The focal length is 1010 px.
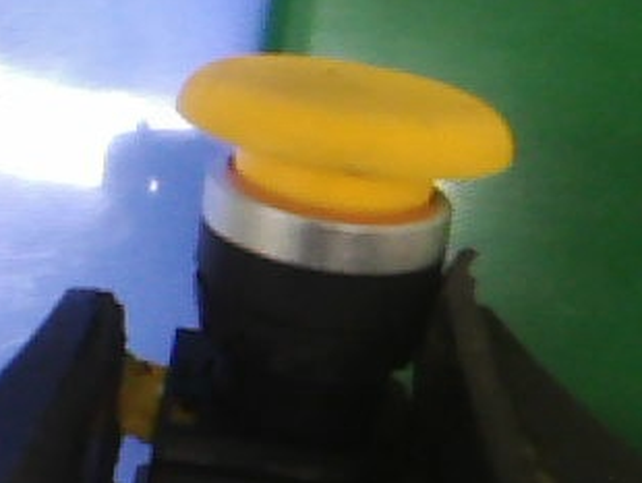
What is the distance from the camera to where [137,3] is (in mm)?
239

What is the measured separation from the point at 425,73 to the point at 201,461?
0.094 meters

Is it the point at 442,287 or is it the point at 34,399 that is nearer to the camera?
the point at 34,399

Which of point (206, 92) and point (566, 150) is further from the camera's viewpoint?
point (566, 150)

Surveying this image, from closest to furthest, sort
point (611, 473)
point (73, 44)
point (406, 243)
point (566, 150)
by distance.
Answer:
point (611, 473) < point (406, 243) < point (566, 150) < point (73, 44)

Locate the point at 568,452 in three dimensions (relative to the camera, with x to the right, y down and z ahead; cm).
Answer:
(2.1, 1.7, 8.9)

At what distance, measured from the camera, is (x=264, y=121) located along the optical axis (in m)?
0.110

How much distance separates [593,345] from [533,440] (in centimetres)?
10.5

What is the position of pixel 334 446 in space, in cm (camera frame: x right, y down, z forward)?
(0.1, 2.3, 11.7)

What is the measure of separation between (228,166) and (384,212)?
0.019m

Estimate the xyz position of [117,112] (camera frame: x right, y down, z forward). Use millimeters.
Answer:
(-49, -31, 241)

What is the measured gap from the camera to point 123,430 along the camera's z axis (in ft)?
0.402

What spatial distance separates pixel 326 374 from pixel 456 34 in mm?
91

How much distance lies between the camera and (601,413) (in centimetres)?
19.2

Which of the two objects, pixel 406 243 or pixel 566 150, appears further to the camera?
pixel 566 150

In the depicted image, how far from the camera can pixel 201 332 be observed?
12.0 centimetres

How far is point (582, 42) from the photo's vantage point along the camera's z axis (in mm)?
186

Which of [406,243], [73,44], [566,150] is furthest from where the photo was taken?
[73,44]

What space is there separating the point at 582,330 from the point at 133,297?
107mm

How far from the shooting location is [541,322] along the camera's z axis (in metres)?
0.189

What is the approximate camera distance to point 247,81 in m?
0.116

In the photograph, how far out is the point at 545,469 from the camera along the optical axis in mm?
86

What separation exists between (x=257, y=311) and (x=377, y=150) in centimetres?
2.2
